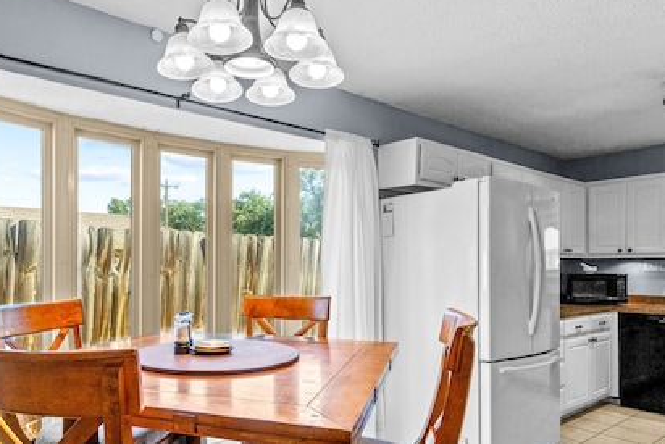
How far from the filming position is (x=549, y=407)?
326 cm

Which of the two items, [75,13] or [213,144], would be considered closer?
[75,13]

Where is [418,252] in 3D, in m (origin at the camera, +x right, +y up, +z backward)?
(0.54, -0.21, -3.30)

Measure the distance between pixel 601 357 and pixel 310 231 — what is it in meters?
2.73

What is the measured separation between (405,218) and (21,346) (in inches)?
94.6

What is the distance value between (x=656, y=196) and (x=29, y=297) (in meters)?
5.12

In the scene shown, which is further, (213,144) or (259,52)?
(213,144)

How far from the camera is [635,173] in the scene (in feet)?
17.5

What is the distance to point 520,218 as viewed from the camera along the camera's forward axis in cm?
312

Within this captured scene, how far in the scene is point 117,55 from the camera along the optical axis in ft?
7.62

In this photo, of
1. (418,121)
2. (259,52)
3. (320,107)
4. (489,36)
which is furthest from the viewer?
(418,121)

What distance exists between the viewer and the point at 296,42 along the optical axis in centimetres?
143

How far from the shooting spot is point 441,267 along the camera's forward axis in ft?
10.3

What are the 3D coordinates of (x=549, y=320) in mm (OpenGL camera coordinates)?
(1348, -637, -3316)

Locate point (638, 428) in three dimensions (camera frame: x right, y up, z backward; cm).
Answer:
(224, -155, -391)

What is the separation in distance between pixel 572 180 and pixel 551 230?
226cm

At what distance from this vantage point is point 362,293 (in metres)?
3.20

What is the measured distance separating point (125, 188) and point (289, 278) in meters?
1.27

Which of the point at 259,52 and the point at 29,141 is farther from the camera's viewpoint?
the point at 29,141

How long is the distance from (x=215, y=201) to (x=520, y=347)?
2072 millimetres

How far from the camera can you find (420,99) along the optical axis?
367 cm

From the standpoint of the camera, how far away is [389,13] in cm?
247

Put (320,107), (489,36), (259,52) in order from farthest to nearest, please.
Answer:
(320,107), (489,36), (259,52)
